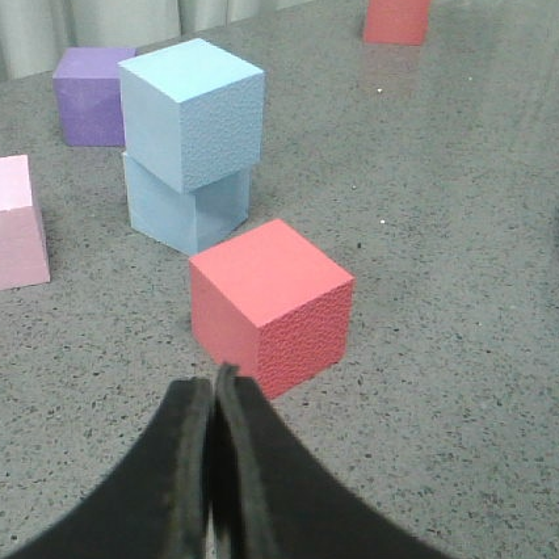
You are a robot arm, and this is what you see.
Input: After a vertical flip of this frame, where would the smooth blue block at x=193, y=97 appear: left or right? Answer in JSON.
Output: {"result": "left"}
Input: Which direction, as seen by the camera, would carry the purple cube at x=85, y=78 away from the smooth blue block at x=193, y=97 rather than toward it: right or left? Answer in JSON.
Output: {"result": "left"}
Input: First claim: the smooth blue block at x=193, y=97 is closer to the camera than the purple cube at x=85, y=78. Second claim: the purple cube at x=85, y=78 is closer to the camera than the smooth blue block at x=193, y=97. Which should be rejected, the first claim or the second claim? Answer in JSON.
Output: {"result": "the second claim"}
